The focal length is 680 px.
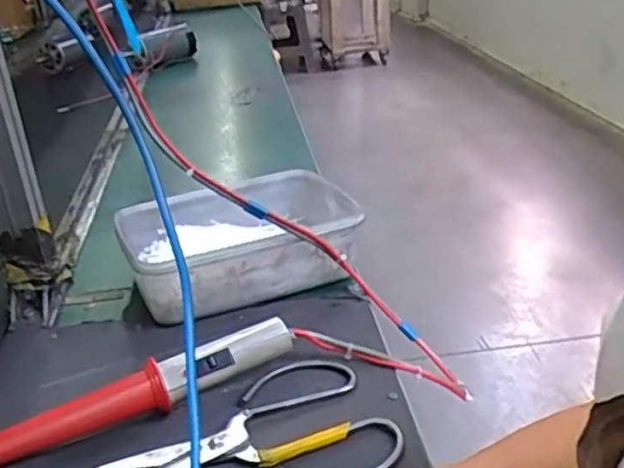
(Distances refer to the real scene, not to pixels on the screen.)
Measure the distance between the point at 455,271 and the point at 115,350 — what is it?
1831 mm

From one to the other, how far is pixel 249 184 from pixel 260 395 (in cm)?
28.4

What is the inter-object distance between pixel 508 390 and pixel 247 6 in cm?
159.9

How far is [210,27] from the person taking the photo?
216.9 centimetres

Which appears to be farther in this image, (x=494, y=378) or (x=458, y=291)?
(x=458, y=291)

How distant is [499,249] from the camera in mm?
2418

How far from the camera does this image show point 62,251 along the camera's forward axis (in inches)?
29.88

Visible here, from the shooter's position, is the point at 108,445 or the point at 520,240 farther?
the point at 520,240

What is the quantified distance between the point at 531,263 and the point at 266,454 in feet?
5.916

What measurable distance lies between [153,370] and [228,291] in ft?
0.427

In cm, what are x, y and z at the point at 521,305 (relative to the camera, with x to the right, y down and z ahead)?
(56.2, 19.3, 189.8)

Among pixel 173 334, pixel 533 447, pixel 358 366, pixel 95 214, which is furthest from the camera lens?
pixel 95 214

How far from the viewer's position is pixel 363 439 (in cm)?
47.6

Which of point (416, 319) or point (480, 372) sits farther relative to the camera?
point (416, 319)

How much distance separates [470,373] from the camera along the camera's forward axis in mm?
1650

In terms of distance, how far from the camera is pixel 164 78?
1508 mm

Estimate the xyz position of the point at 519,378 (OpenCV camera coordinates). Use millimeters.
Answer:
(475, 334, 1620)

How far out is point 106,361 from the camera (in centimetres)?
56.1

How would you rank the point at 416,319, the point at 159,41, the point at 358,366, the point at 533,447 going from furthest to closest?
the point at 416,319 > the point at 159,41 > the point at 358,366 > the point at 533,447

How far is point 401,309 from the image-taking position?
2.180 metres

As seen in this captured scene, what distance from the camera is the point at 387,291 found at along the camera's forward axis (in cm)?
217.7

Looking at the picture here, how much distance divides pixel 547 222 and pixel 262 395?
6.848 ft

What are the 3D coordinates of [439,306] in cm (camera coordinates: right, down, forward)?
(40.2, 23.0, 221.3)
